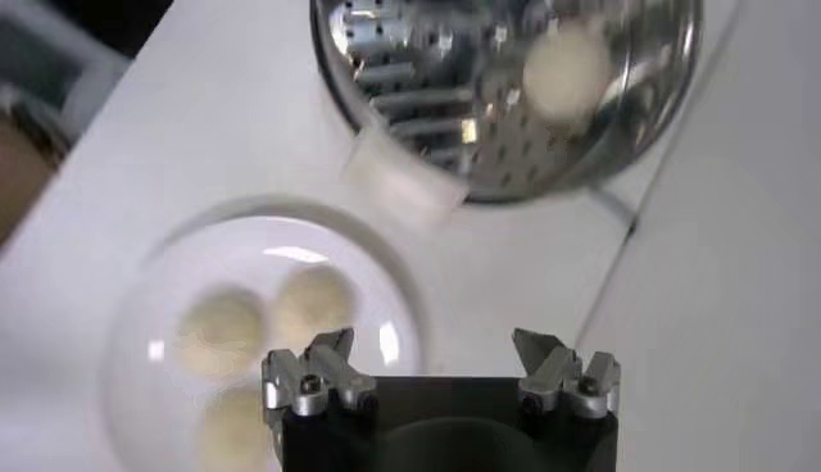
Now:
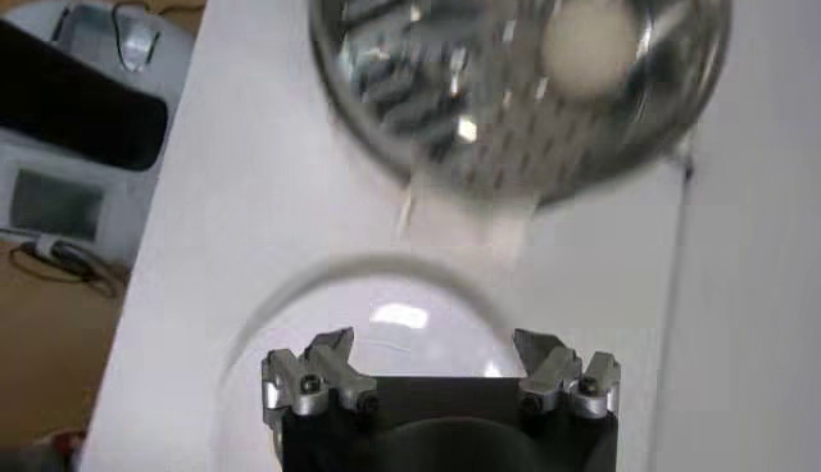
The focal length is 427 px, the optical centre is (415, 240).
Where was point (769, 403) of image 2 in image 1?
[696, 409]
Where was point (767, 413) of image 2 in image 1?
[693, 419]
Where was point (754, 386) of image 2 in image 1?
[686, 391]
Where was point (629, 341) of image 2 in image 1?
[575, 330]
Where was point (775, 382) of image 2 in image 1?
[705, 391]
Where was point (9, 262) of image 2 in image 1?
out of view
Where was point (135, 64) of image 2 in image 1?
out of view
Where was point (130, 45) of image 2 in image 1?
out of view
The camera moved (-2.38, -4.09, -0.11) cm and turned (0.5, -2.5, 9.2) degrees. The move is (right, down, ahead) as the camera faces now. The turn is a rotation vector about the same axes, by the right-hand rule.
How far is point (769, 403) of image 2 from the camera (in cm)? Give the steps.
Match in image 1: (696, 409)
Lens distortion: small
Without the rotation = (696, 409) rotated by (-0.5, 2.5, -9.2) degrees = (749, 368)
Parallax in y = 368 - 403 = -35 px
Pixels from centre = 368 - 240 = 128 px
Depth = (focal length * move down - pixels from centre * move ahead) / parallax = (427 * (-4.09) - 128 * (-0.11)) / (-35) = (-1746.43 - (-14.08)) / (-35) = -1732.35 / (-35) = 49.5 cm
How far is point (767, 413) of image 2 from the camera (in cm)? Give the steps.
Match in image 1: (693, 419)
Lens distortion: small
Without the rotation = (693, 419) rotated by (-0.5, 2.5, -9.2) degrees = (748, 379)
Parallax in y = 379 - 413 = -34 px
Pixels from centre = 379 - 240 = 139 px
Depth = (focal length * move down - pixels from centre * move ahead) / parallax = (427 * (-4.09) - 139 * (-0.11)) / (-34) = (-1746.43 - (-15.29)) / (-34) = -1731.14 / (-34) = 50.9 cm
